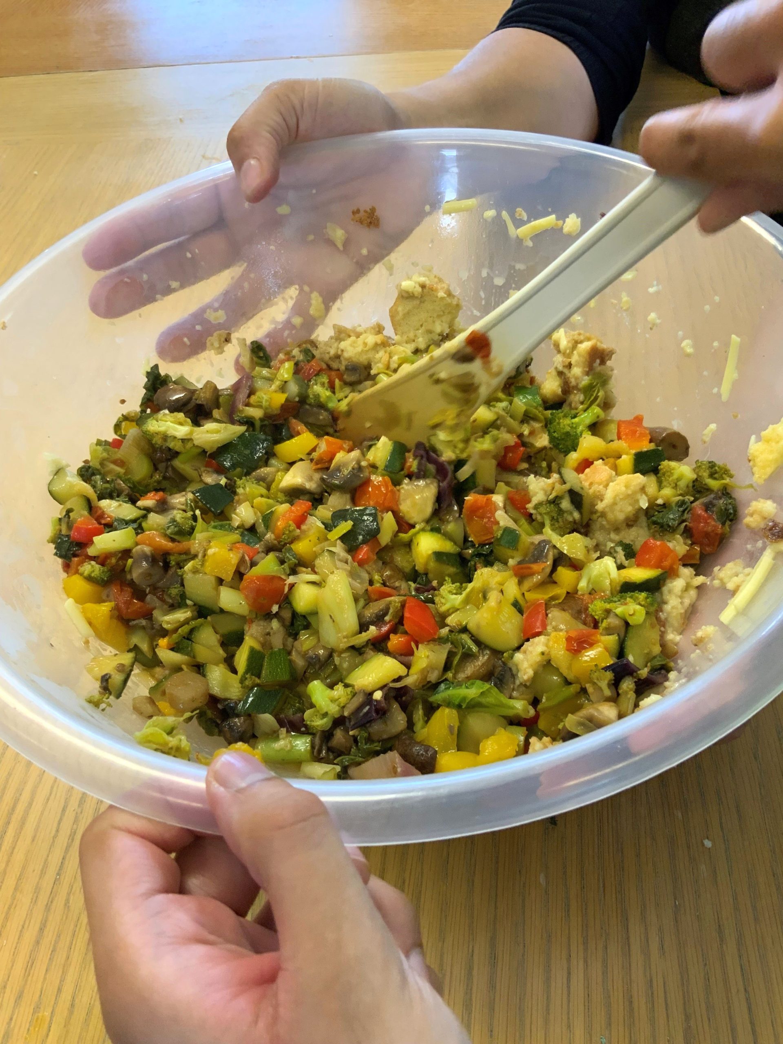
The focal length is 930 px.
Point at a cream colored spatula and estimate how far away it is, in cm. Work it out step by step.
Position in the image: (521, 319)
Endpoints: (355, 441), (706, 187)
Span in pixels = √((706 - 355)² + (441 - 187)²) = 433 px
Physical span ≈ 15.0 cm
Depth = focal length × physical span / span in pixels = 930 × 15.0 / 433 = 32.2 cm
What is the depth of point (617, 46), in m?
0.450
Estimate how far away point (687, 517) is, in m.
0.328
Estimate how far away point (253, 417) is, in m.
0.371
